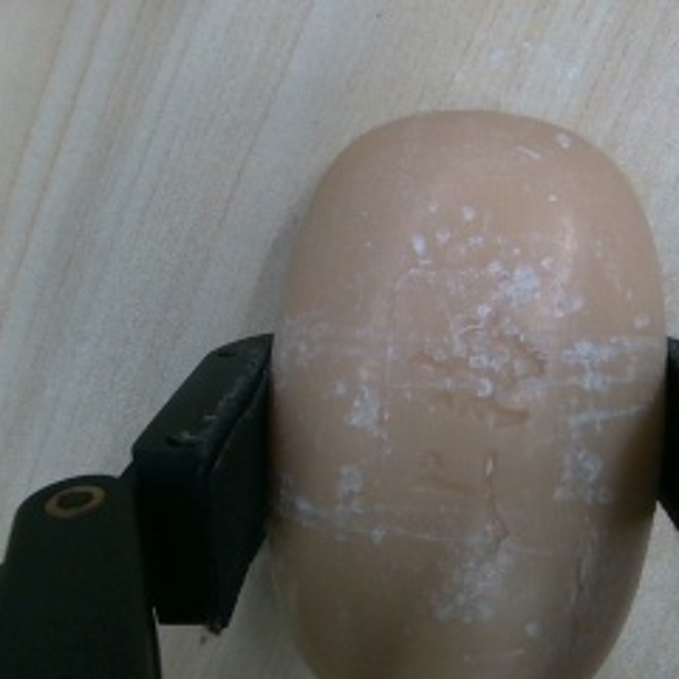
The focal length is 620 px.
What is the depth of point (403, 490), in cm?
7.2
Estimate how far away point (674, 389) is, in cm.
8.4
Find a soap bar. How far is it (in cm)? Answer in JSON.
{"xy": [468, 360], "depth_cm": 7.2}
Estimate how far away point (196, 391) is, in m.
0.077
